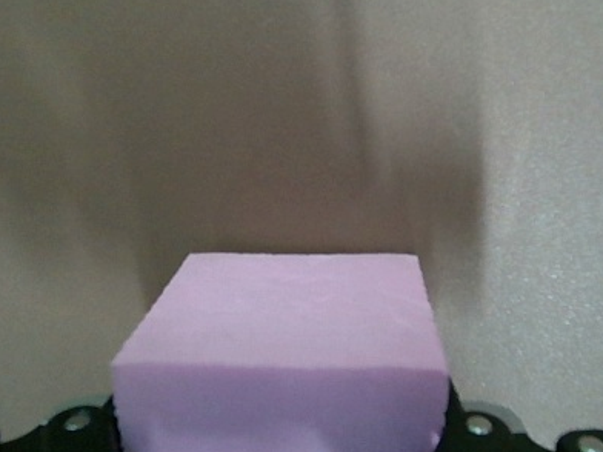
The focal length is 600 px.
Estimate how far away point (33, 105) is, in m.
0.166
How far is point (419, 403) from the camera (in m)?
0.107
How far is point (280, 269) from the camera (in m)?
0.151
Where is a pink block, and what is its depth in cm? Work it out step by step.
Pixel: (283, 380)
Endpoints: (114, 388), (446, 388)
Apparent size = 446 - 114 = 332 px
Physical size ≈ 6.1 cm
Depth = focal length * physical size / apparent size = 600 * 6.1 / 332 = 11.0 cm
